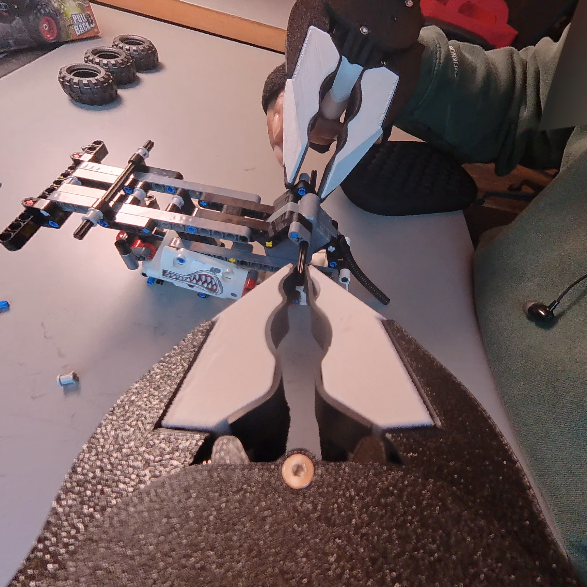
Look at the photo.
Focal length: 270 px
**Question:** Is it more than 6.6 inches from the camera to the grey table at pixel [156, 112]?
**Answer:** Yep

**Question:** Is it more than 3 inches from the camera to the spot at [350, 14]?
**Answer:** Yep

**Question:** Is it more than 1 inch from the camera to the spot at [413, 417]?
**Answer:** Yep

**Question:** Is it more than 30 inches from the camera to the spot at [153, 193]?
**Answer:** Nope

**Question:** Is it more than 10 inches from the camera to the spot at [164, 221]?
**Answer:** Nope

**Question:** Is it more than 6 inches from the camera to the spot at [458, 123]?
**Answer:** Yep

